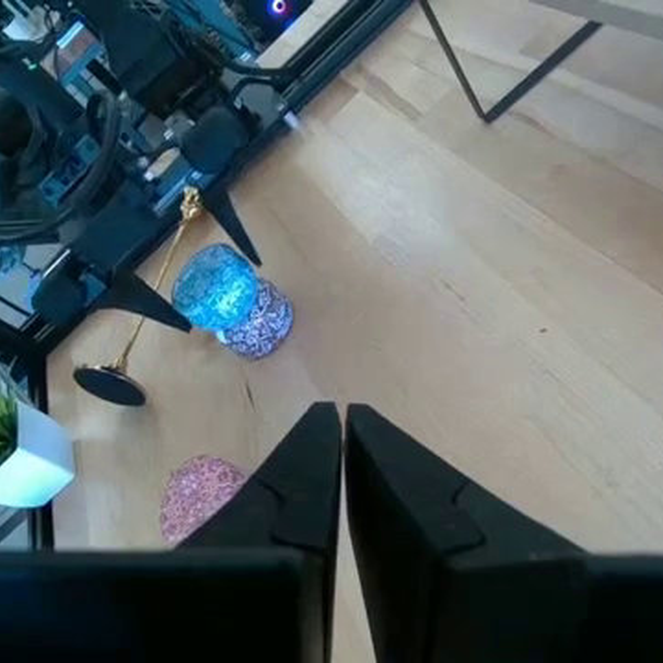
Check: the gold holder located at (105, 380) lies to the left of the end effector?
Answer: Yes.
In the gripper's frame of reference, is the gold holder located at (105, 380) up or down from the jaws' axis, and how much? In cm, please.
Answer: 16.8 cm down.
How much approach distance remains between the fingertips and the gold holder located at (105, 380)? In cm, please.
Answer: About 37.1 cm.
